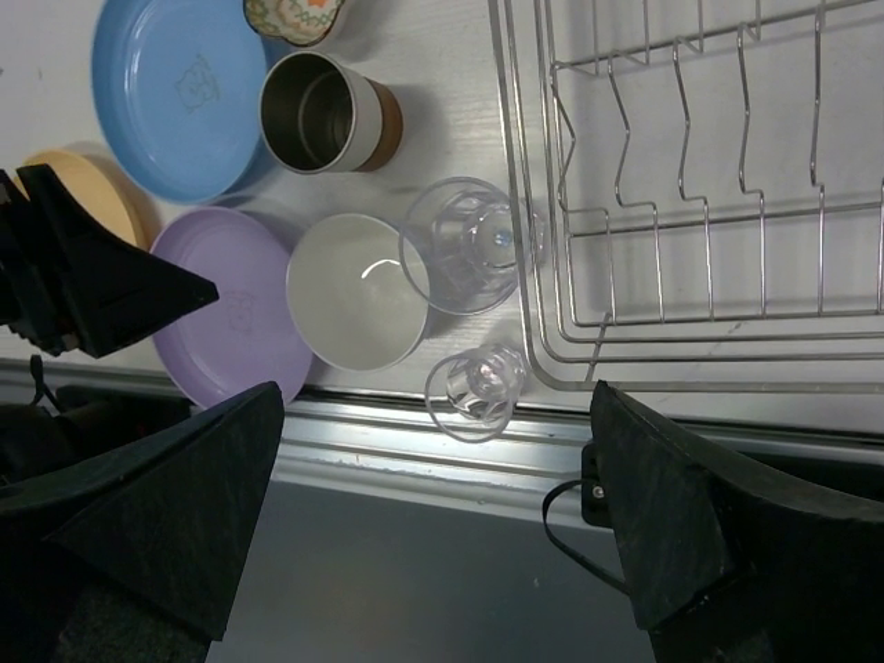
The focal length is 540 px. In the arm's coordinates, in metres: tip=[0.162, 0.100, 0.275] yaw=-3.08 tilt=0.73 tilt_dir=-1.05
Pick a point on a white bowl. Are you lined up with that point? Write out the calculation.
White bowl: at (357, 310)
Spot straight below the gripper: (587, 273)
Error right in the picture ≈ -0.191 m
Error up in the picture ≈ -0.041 m
Picture right, in the arm's axes = (cos(yaw), sin(yaw)) = (cos(-3.08), sin(-3.08)) = (-0.998, -0.062)
Picture up, in the arm's axes = (-sin(yaw), cos(yaw)) = (0.062, -0.998)
Move = error right · picture right + error up · picture up = -0.191 · (-0.998, -0.062) + (-0.041) · (0.062, -0.998) = (0.188, 0.053) m
New position = tip + move = (0.162, 0.100) + (0.188, 0.053) = (0.350, 0.153) m
Distance to move = √(0.188² + 0.053²) = 0.195 m
Lined up (within 0.02 m)? 0.195 ≥ 0.02, so no
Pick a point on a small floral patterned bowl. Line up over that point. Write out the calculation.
Small floral patterned bowl: at (299, 21)
Spot straight below the gripper: (587, 273)
Error right in the picture ≈ -0.231 m
Error up in the picture ≈ 0.188 m
Picture right, in the arm's axes = (cos(yaw), sin(yaw)) = (cos(-3.08), sin(-3.08)) = (-0.998, -0.062)
Picture up, in the arm's axes = (-sin(yaw), cos(yaw)) = (0.062, -0.998)
Move = error right · picture right + error up · picture up = -0.231 · (-0.998, -0.062) + 0.188 · (0.062, -0.998) = (0.242, -0.173) m
New position = tip + move = (0.162, 0.100) + (0.242, -0.173) = (0.404, -0.073) m
Distance to move = √(0.242² + (-0.173)²) = 0.297 m
Lined up to begin with (within 0.02 m)? 0.297 ≥ 0.02, so no
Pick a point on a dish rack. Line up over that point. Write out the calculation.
Dish rack: at (695, 141)
Spot straight below the gripper: (587, 273)
Error right in the picture ≈ 0.065 m
Error up in the picture ≈ 0.089 m
Picture right, in the arm's axes = (cos(yaw), sin(yaw)) = (cos(-3.08), sin(-3.08)) = (-0.998, -0.062)
Picture up, in the arm's axes = (-sin(yaw), cos(yaw)) = (0.062, -0.998)
Move = error right · picture right + error up · picture up = 0.065 · (-0.998, -0.062) + 0.089 · (0.062, -0.998) = (-0.059, -0.093) m
New position = tip + move = (0.162, 0.100) + (-0.059, -0.093) = (0.103, 0.007) m
Distance to move = √((-0.059)² + (-0.093)²) = 0.110 m
Lined up to begin with (within 0.02 m)? 0.110 ≥ 0.02, so no
